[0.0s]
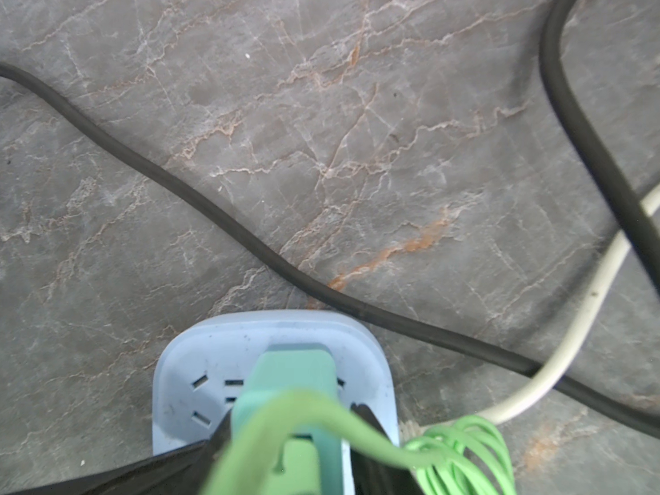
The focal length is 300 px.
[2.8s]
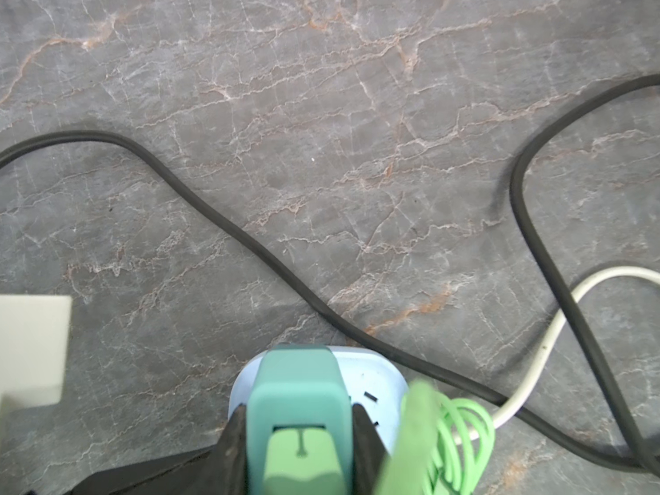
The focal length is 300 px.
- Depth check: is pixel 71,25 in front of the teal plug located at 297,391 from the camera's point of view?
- no
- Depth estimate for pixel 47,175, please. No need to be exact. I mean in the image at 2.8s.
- 19 centimeters
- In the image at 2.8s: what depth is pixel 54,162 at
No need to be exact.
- 19 centimeters
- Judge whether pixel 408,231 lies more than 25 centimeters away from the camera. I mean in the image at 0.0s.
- no
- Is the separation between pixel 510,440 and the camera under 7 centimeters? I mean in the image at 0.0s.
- no
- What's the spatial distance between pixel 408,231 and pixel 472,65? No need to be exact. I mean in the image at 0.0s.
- 8 centimeters
